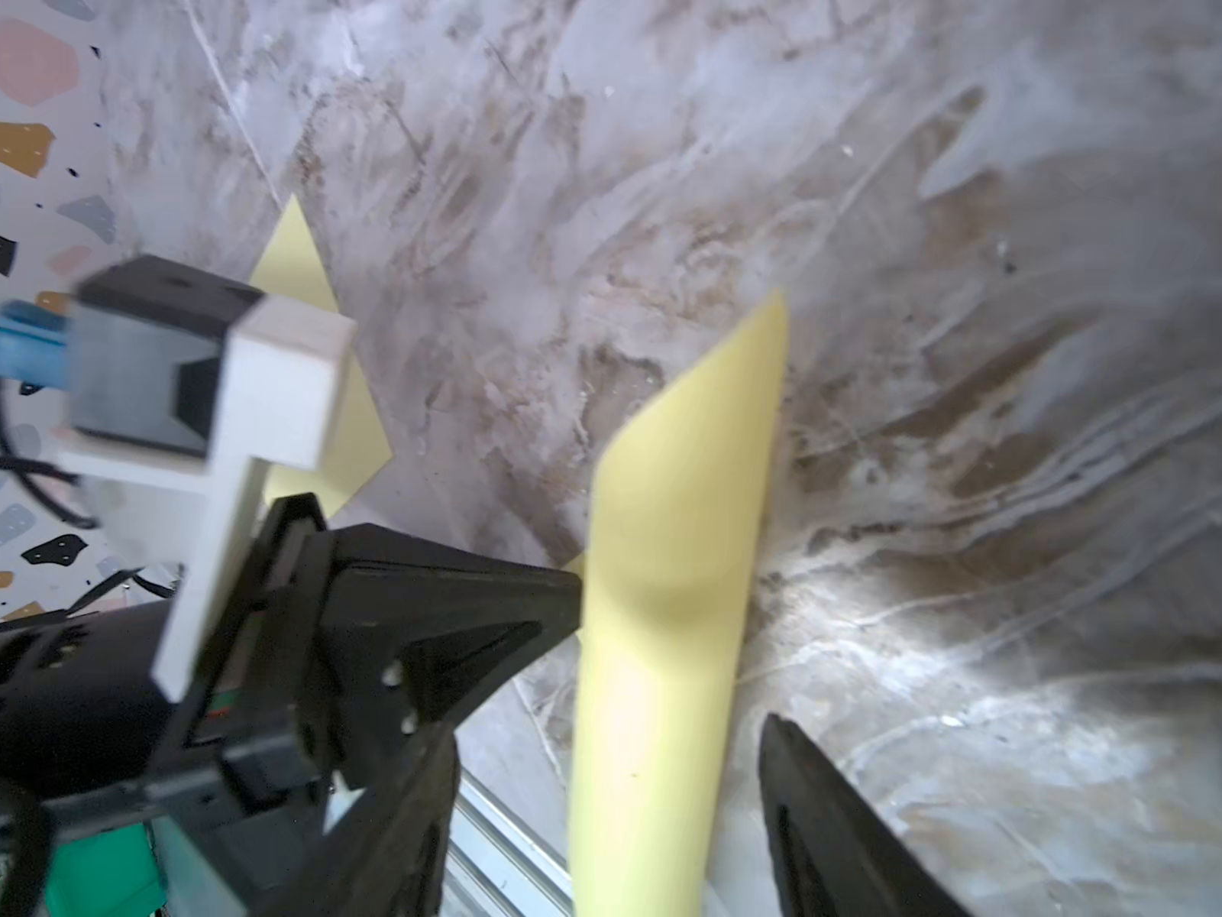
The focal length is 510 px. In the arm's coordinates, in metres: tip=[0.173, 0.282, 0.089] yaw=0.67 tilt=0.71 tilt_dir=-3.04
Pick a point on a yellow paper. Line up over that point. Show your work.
Yellow paper: at (643, 724)
Going straight down, the gripper lands at: (715, 654)
Gap right in the picture ~ -0.016 m
Gap up in the picture ~ -0.020 m
Picture right, in the arm's axes = (cos(yaw), sin(yaw)) = (cos(0.67), sin(0.67)) = (0.784, 0.621)
Picture up, in the arm's axes = (-sin(yaw), cos(yaw)) = (-0.621, 0.784)
Move = gap right * picture right + gap up * picture up = -0.016 * (0.784, 0.621) + (-0.020) * (-0.621, 0.784) = (0.000, -0.026) m
New position = tip + move = (0.173, 0.282) + (0.000, -0.026) = (0.173, 0.256) m
Distance to move = sqrt(0.000**2 + (-0.026)**2) = 0.026 m
Already lined up (within 0.02 m)? 0.026 >= 0.02, so no
